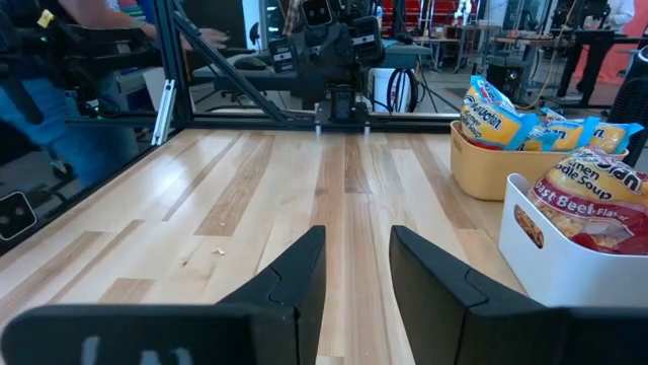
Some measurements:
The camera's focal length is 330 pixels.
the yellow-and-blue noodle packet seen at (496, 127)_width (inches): 3.0
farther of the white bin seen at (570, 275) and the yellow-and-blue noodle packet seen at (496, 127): yellow-and-blue noodle packet
